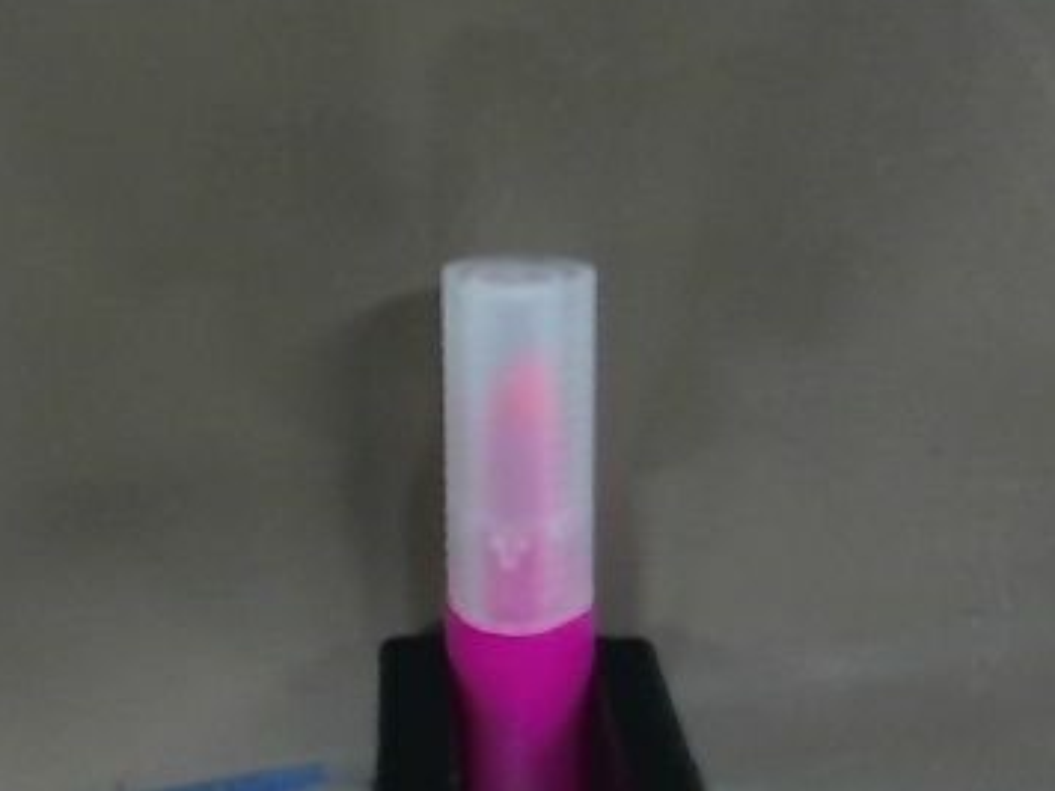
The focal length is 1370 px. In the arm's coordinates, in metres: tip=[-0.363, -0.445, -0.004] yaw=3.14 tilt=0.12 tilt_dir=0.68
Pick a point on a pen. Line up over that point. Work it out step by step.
Pen: at (515, 313)
Where the gripper would land: (515, 721)
Error right in the image ≈ 0.001 m
Error up in the image ≈ 0.052 m
Image right, in the arm's axes = (cos(yaw), sin(yaw)) = (cos(3.14), sin(3.14)) = (-1.000, 0.002)
Image up, in the arm's axes = (-sin(yaw), cos(yaw)) = (-0.002, -1.000)
Move = error right · image right + error up · image up = 0.001 · (-1.000, 0.002) + 0.052 · (-0.002, -1.000) = (-0.001, -0.052) m
Target = tip + move = (-0.363, -0.445) + (-0.001, -0.052) = (-0.364, -0.497) m
Length of the move = √((-0.001)² + (-0.052)²) = 0.052 m
Lined up before moving (within 0.02 m)? 0.052 ≥ 0.02, so no
